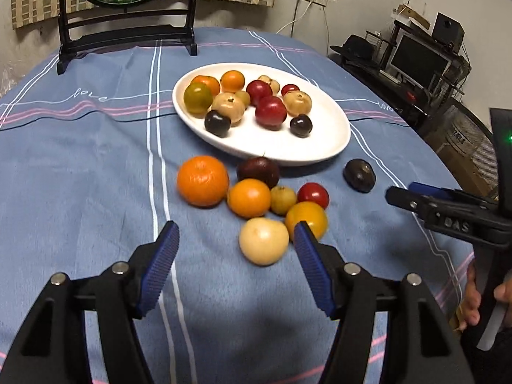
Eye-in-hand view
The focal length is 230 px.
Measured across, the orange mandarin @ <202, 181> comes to 4.5 cm.
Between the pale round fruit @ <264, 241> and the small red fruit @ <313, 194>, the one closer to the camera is the pale round fruit.
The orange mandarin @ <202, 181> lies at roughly 18.5 cm from the camera.
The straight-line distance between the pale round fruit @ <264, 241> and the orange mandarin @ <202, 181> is 6.9 cm.
